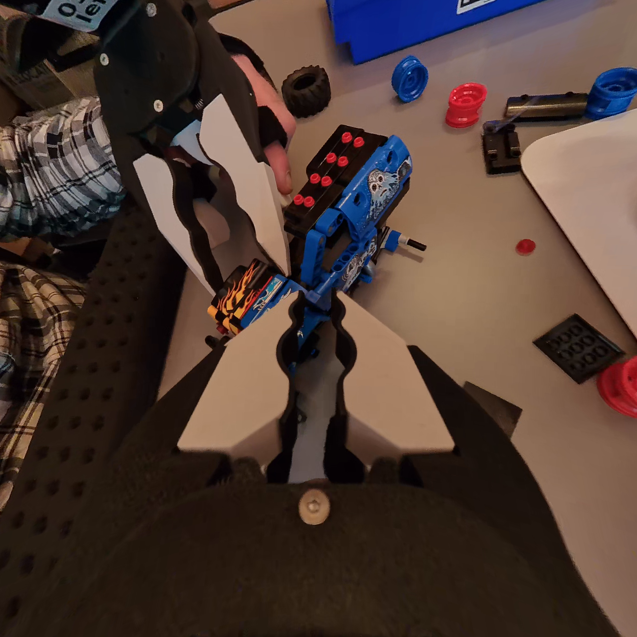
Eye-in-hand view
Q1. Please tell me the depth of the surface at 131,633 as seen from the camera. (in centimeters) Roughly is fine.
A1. 4 cm

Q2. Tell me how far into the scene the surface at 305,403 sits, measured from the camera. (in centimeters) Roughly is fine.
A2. 20 cm

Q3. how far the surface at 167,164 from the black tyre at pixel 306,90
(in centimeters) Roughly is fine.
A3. 22 cm

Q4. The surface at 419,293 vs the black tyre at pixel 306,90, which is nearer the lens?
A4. the surface at 419,293

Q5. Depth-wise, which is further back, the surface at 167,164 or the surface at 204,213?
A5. the surface at 204,213

